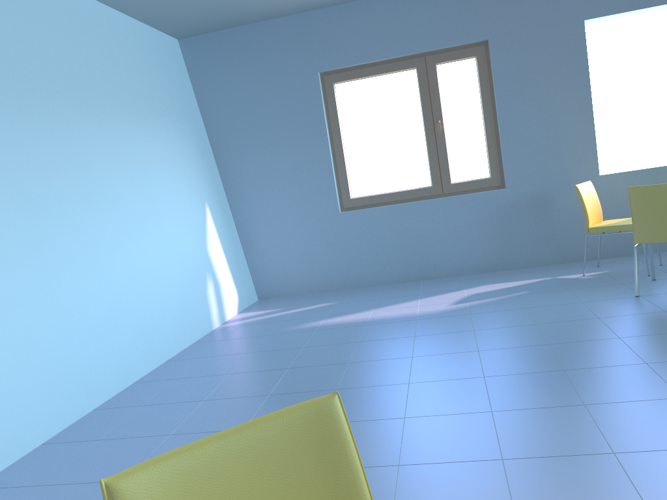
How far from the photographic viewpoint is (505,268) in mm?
5081

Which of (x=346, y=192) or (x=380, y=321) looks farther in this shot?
(x=346, y=192)

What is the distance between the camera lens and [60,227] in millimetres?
3034

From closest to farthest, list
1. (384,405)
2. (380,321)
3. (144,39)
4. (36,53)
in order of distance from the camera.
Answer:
(384,405), (36,53), (380,321), (144,39)

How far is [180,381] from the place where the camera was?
3.36m

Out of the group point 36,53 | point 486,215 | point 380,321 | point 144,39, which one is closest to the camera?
point 36,53

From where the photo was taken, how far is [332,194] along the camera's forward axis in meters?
5.26

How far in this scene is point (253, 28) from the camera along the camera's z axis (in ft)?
16.9

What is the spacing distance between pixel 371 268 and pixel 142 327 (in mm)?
2289

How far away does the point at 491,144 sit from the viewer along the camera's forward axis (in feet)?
16.4

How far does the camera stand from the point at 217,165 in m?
5.40

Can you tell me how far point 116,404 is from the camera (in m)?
3.13

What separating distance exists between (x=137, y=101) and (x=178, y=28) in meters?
1.13

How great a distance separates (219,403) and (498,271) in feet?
9.97

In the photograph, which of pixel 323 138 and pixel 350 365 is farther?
pixel 323 138

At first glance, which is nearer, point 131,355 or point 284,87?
point 131,355

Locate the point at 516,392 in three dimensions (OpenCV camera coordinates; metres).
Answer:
(0.78, 0.61, 2.47)

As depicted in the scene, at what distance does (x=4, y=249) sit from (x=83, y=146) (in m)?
0.98

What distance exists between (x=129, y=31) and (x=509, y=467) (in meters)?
4.07

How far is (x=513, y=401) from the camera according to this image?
2393 millimetres

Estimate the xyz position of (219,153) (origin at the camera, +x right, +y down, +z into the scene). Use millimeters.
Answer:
(-1066, -902, 5388)

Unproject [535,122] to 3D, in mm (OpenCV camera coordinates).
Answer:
(1698, -1078, 4867)

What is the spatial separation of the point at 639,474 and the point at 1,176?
9.38 feet
